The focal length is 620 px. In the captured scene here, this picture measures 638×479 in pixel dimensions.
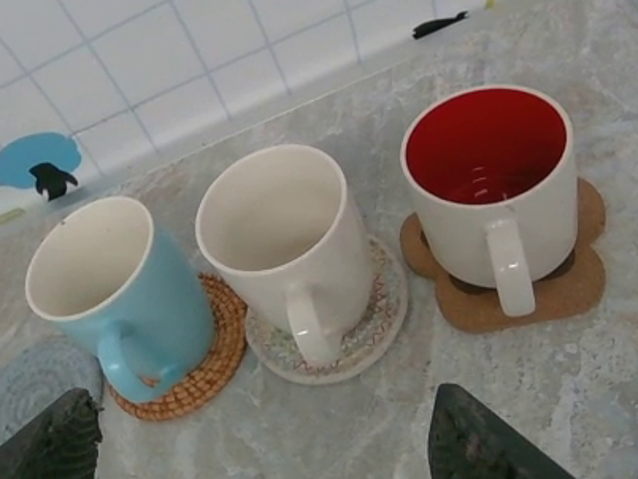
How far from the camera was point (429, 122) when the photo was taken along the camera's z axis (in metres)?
0.349

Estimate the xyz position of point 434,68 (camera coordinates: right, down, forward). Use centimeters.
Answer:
(9.1, -13.6, 50.0)

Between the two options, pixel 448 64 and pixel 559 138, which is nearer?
pixel 559 138

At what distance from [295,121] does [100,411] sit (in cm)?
27.1

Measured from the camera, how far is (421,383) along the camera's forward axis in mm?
353

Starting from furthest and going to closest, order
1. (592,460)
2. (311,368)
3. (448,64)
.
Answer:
(448,64) > (311,368) > (592,460)

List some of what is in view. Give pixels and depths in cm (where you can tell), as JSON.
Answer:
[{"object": "red-lined cup", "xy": [491, 178], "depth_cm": 38.9}, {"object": "light blue cup", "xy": [110, 279]}, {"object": "cream cup", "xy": [284, 232], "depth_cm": 37.4}]

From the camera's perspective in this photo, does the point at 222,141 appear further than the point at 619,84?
Yes

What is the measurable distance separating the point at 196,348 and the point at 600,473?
22.0cm

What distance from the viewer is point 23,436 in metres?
0.074

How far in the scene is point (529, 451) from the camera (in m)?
0.076

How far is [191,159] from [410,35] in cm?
22.7

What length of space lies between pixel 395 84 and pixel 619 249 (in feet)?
0.716

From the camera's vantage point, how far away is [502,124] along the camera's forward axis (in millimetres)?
356

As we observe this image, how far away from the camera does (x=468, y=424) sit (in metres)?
0.083

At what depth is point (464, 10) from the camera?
1.815 feet

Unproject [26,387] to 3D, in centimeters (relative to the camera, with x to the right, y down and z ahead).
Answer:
(-20.9, 10.6, 43.1)

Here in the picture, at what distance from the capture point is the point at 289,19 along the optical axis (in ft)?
1.704
